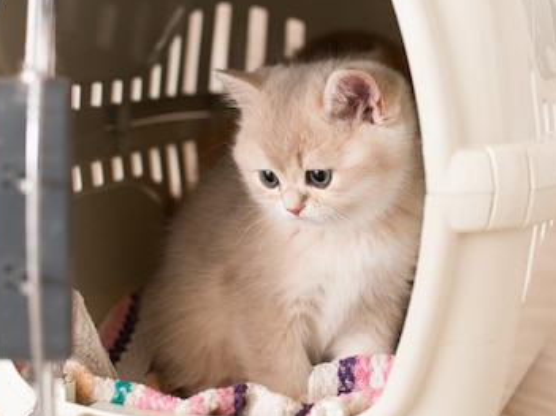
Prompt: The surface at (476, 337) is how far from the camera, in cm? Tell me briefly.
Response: Roughly 86 cm from the viewpoint.

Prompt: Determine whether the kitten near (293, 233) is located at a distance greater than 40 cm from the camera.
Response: yep

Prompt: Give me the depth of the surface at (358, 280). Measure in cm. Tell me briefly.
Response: Approximately 96 cm.

